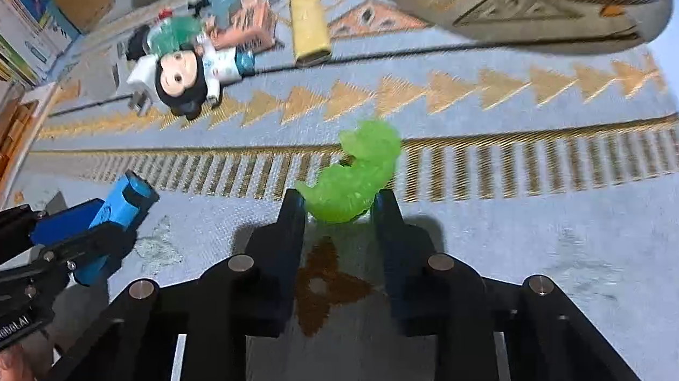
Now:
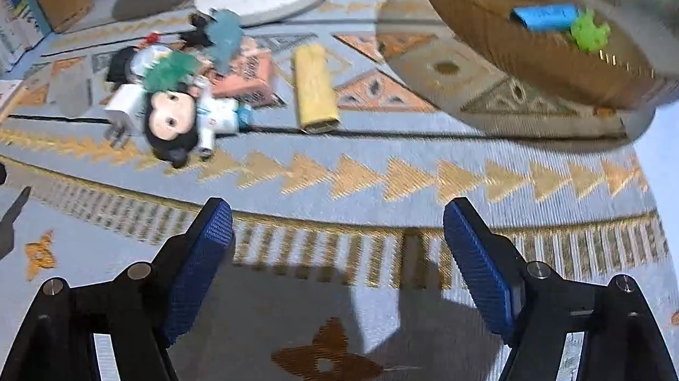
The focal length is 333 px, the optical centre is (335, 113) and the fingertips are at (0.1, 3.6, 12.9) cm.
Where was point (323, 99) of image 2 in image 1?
[315, 33]
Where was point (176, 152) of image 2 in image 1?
[187, 105]
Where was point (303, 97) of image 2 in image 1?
[297, 35]
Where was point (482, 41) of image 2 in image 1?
out of view
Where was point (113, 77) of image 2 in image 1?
[133, 55]
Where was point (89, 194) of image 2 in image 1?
[119, 161]
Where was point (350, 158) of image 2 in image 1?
[343, 83]
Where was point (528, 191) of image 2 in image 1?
[528, 95]
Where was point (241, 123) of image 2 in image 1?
[242, 68]
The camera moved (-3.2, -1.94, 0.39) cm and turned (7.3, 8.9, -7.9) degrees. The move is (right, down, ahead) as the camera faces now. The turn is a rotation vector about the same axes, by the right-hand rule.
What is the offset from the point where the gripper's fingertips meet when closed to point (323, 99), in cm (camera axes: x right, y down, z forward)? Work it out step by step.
Same point in image 1: (315, 33)
Lens distortion: small
Corrected for the turn = (315, 33) rotated by (-7.3, -8.9, 7.9) degrees = (272, 70)
Parallax in x = 272 − 323 = -51 px
Pixels from centre = 272 − 335 = -63 px
Depth = (focal length × move right − pixels from centre × move ahead) ÷ parallax = (333 × (-3.2) − (-63) × 0.39) ÷ (-51) = (-1065.6 − (-24.57)) ÷ (-51) = -1041.03 ÷ (-51) = 20.4 cm
Right of the camera = (x − centre x) × depth ÷ focal length = (323 − 335) × 20.4 ÷ 333 = -0.7 cm
Down from the camera = (y − centre y) × depth ÷ focal length = (99 − 113) × 20.4 ÷ 333 = -0.9 cm
From the fingertips = (right, down, depth) − fingertips = (-0.7, -0.9, 20.4) − (0.1, 3.6, 12.9) = (-0.8, -4.5, 7.5) cm
Is that point where the fingertips would close? no
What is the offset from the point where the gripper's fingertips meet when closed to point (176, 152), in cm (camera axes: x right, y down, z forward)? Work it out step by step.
Same point in image 1: (187, 105)
Lens distortion: large, but it has little effect on this depth
Corrected for the turn = (187, 105) rotated by (-7.3, -8.9, 7.9) degrees = (120, 123)
Parallax in x = 120 − 176 = -56 px
Pixels from centre = 120 − 335 = -215 px
Depth = (focal length × move right − pixels from centre × move ahead) ÷ parallax = (333 × (-3.2) − (-215) × 0.39) ÷ (-56) = (-1065.6 − (-83.85)) ÷ (-56) = -981.75 ÷ (-56) = 17.5 cm
Right of the camera ≈ -9.1 cm
Down from the camera ≈ 2.2 cm
From the fingertips = (right, down, depth) − fingertips = (-9.1, 2.2, 17.5) − (0.1, 3.6, 12.9) = (-9.2, -1.4, 4.6) cm
Is that point where the fingertips would close? no
